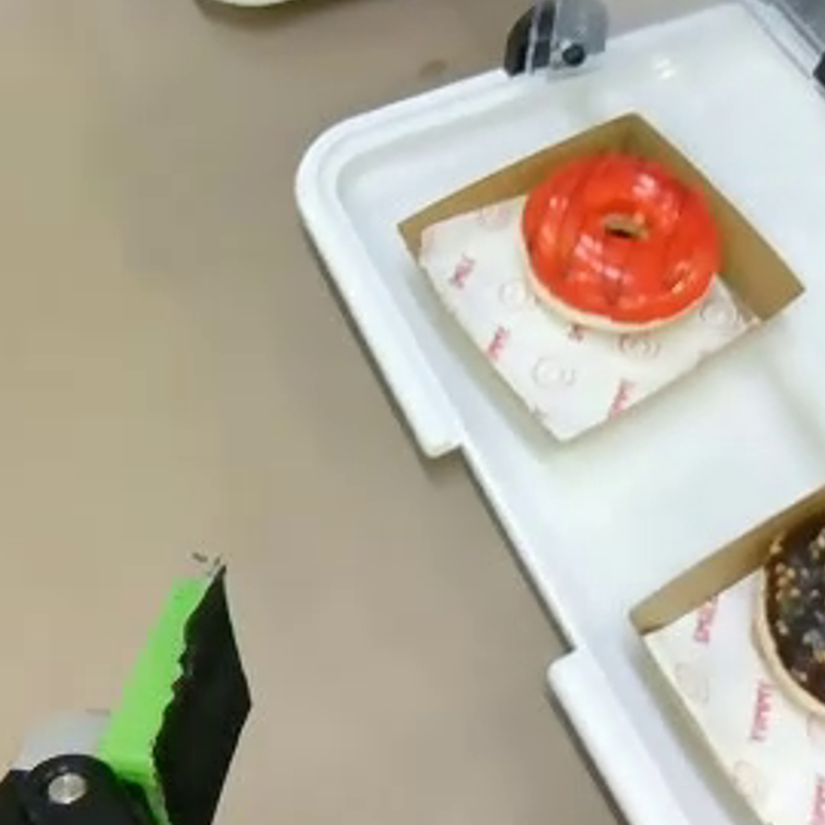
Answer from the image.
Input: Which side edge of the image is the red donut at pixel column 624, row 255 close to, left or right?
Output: Right
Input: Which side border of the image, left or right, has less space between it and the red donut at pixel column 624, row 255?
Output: Right
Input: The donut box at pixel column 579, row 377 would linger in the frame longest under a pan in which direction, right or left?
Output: Right
